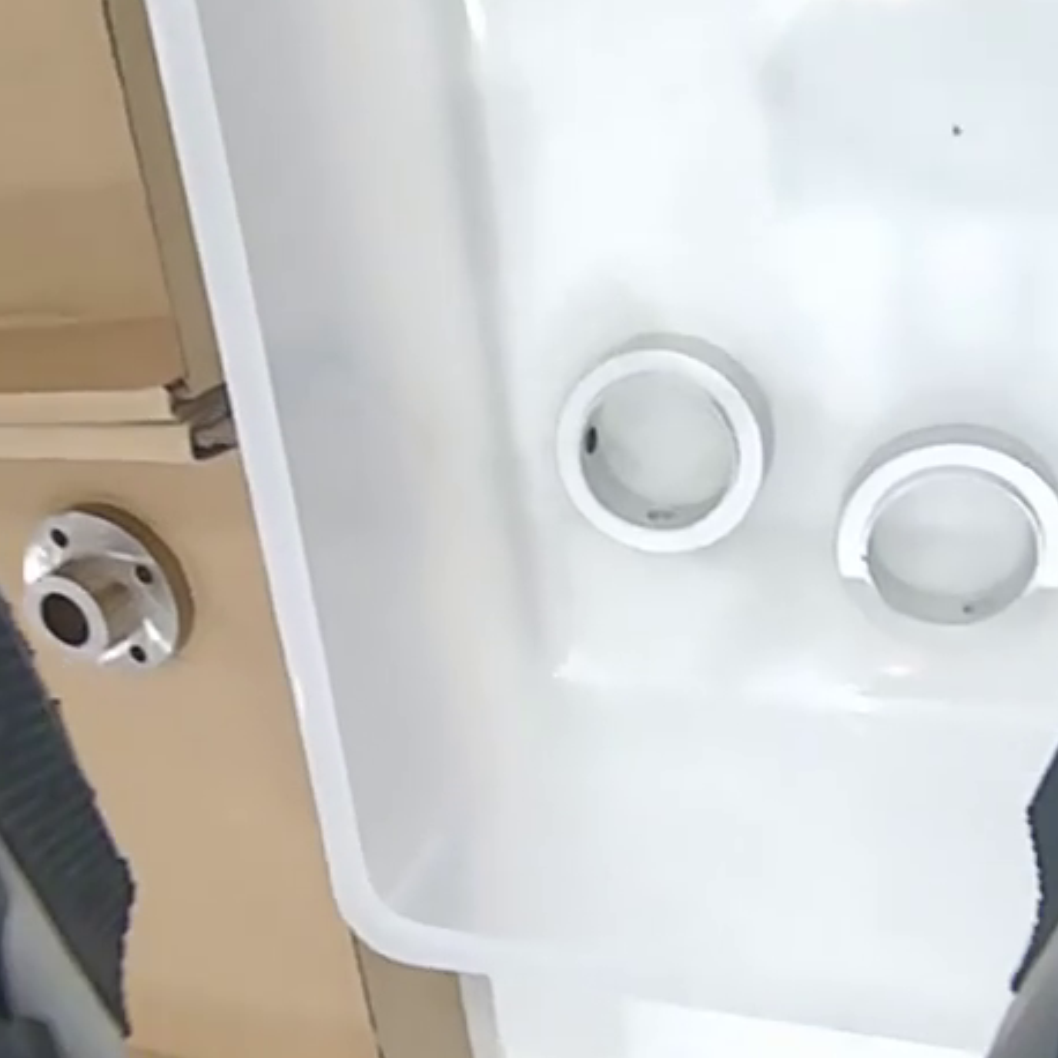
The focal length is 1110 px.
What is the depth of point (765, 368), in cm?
25.1
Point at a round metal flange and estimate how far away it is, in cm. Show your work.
Position in the image: (100, 578)
Edges: (105, 511), (105, 666)
Size in the image = 666 - 511 = 155 px
True size ≈ 4.6 cm
Depth = focal length · true size / size in the image = 1110 · 4.6 / 155 = 32.9 cm
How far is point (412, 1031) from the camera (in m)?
0.324
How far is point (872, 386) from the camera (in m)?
0.245
